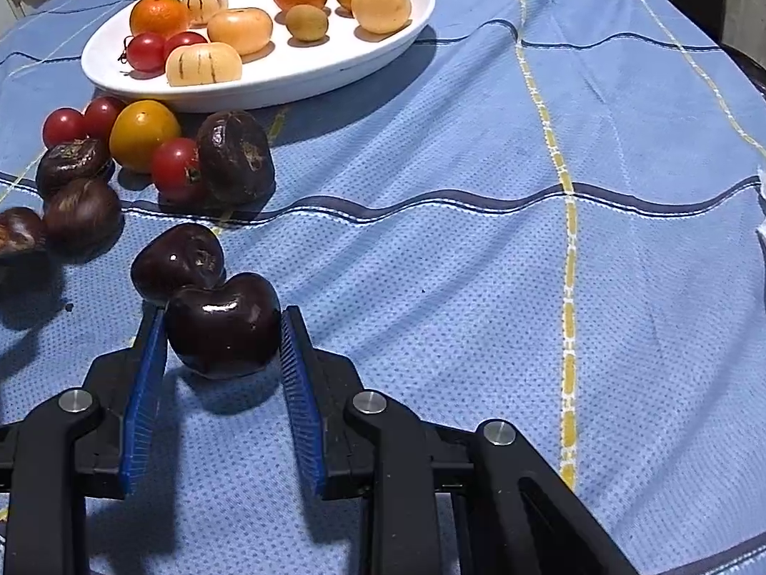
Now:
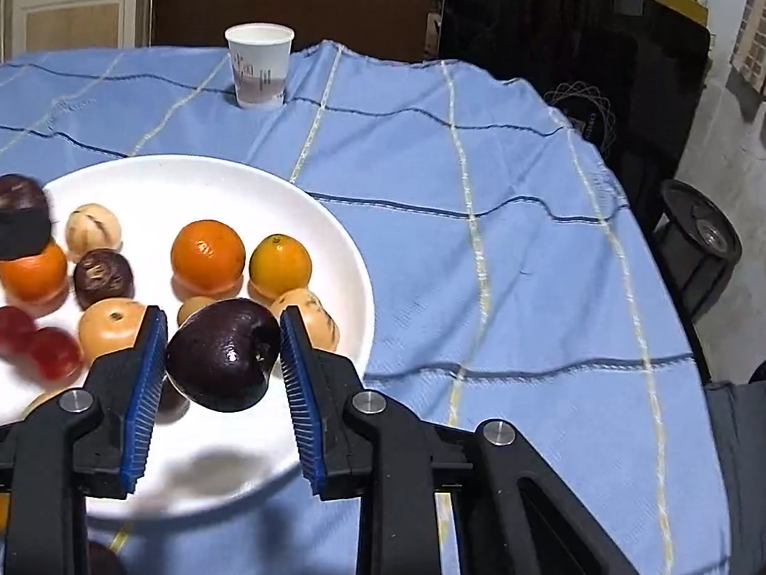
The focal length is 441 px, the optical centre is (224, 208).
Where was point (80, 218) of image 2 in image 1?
out of view
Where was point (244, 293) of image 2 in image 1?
[333, 16]
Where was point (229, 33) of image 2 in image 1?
out of view
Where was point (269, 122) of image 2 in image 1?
out of view
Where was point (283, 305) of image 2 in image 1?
out of view
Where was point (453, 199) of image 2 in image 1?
out of view
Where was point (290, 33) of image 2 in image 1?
out of view
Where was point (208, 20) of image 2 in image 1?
out of view
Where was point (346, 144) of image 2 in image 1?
out of view
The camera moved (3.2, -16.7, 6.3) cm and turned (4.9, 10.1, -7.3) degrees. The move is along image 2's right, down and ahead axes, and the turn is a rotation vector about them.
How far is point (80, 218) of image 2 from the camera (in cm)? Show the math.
Match in image 1: out of view, so can't triangulate
Estimated depth: about 28.2 cm
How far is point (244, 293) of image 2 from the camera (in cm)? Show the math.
Match in image 1: (333, 16)
Lens distortion: too large to triangulate
Estimated depth: about 27.4 cm
